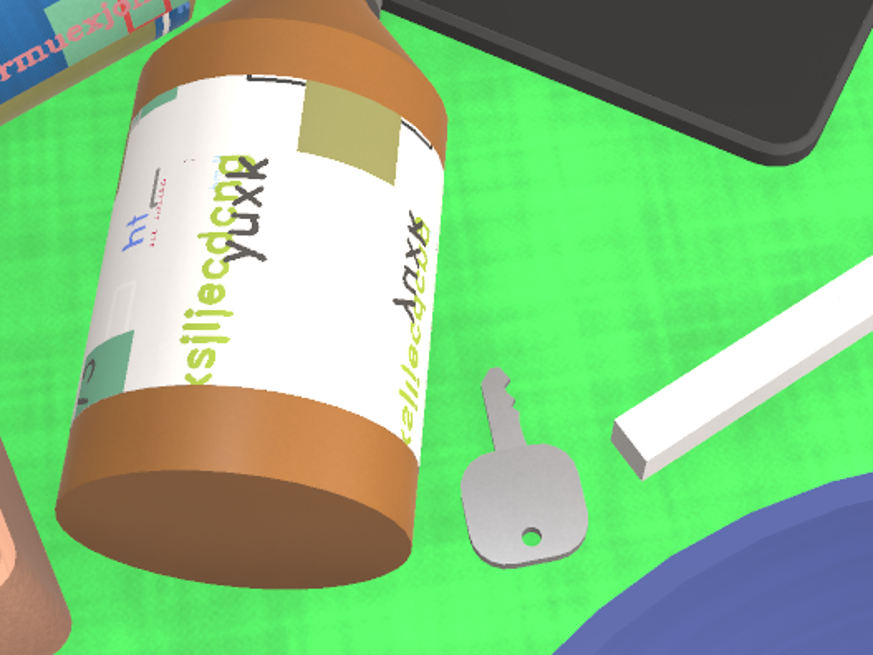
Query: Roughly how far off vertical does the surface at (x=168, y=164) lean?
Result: 59 degrees.
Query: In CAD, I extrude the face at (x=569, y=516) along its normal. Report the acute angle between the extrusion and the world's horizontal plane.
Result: 90 degrees.
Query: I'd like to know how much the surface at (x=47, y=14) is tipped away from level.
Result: 72 degrees.
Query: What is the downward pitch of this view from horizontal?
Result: 63 degrees.
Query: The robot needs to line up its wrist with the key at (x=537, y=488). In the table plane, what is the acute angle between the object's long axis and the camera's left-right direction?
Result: 80 degrees.
